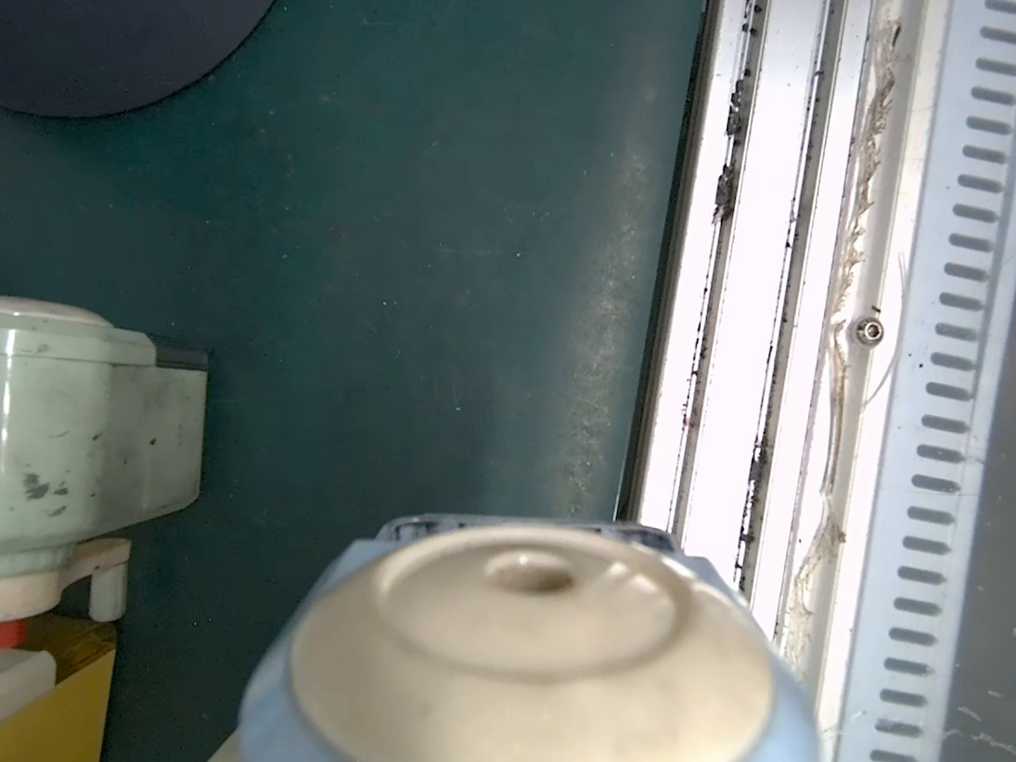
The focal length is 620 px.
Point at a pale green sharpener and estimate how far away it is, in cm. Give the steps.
Location: (43, 413)
Edges: (30, 615), (50, 303)
Apparent span = √((50 - 30)² + (615 - 303)²) = 313 px
True span ≈ 8.4 cm
Depth = focal length × true span / apparent span = 620 × 8.4 / 313 = 16.6 cm
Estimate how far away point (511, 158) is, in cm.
24.7
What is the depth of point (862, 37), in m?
0.245
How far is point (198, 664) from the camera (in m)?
0.245
